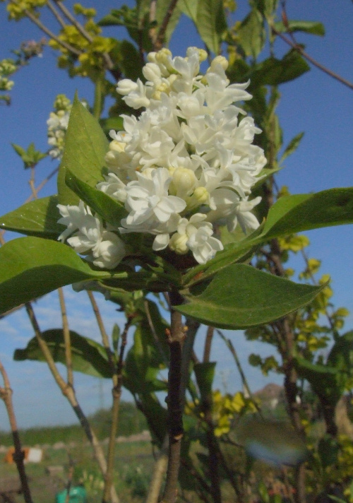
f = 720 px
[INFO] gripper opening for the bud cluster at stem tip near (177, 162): 8 centimeters
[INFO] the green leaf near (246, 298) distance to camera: 34 centimeters
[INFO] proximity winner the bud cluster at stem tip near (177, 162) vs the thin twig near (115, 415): The bud cluster at stem tip
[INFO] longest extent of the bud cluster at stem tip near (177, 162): 13 centimeters
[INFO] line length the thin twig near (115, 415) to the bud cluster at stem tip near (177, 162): 24 centimeters
